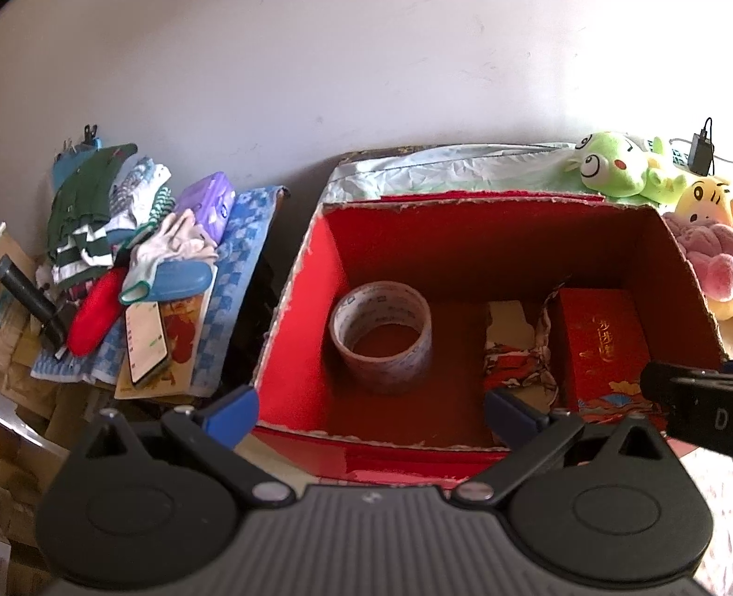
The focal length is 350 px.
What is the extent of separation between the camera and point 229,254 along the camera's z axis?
0.51m

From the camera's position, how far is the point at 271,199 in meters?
0.57

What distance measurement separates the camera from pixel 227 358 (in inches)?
16.59

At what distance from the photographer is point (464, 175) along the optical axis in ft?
1.61

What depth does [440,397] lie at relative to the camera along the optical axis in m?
0.28

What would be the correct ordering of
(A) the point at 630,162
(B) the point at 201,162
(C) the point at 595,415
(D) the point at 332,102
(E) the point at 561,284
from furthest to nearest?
(B) the point at 201,162, (D) the point at 332,102, (A) the point at 630,162, (E) the point at 561,284, (C) the point at 595,415

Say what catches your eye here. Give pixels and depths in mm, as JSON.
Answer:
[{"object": "purple packet", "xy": [209, 205], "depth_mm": 515}, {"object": "crumpled printed wrapper", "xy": [518, 359], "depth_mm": 256}, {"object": "phone", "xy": [146, 340], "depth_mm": 402}, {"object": "red cardboard box", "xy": [293, 284], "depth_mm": 229}]

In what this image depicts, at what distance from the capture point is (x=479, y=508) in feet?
0.18

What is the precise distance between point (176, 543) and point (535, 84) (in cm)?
65.8

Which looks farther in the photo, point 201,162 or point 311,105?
point 201,162

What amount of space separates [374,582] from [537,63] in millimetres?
640

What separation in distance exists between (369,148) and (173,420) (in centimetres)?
61.9

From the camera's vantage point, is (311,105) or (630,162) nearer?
(630,162)

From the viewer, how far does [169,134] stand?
0.61 m

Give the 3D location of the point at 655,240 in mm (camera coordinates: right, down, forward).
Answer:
(239, -49, 212)

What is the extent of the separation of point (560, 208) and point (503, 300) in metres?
0.10

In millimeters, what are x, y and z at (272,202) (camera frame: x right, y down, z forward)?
(-161, -163, 569)

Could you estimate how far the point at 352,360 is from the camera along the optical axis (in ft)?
0.89
